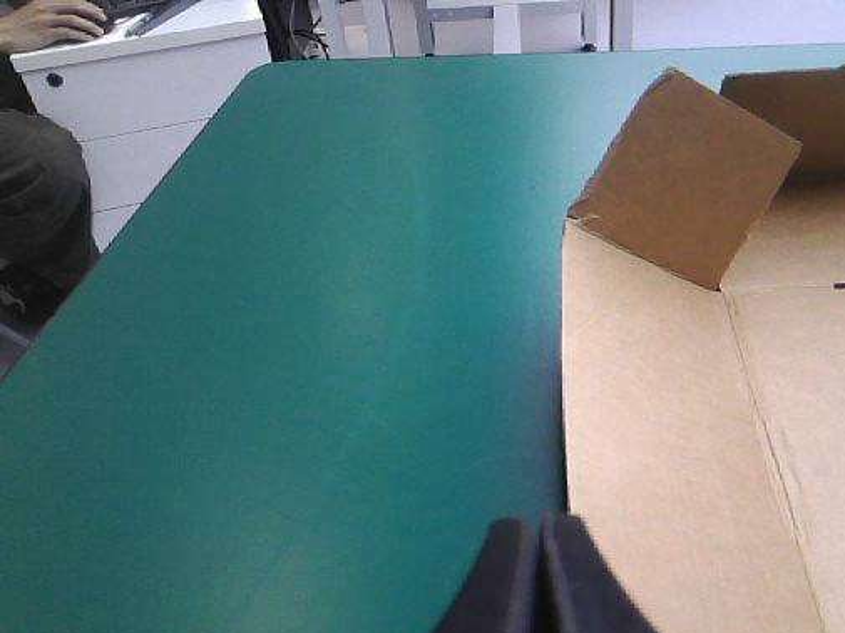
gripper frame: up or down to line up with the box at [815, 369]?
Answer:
down
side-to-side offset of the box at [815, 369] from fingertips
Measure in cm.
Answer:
right by 14.2 cm
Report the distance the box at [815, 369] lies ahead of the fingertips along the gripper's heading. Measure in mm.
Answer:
277 mm
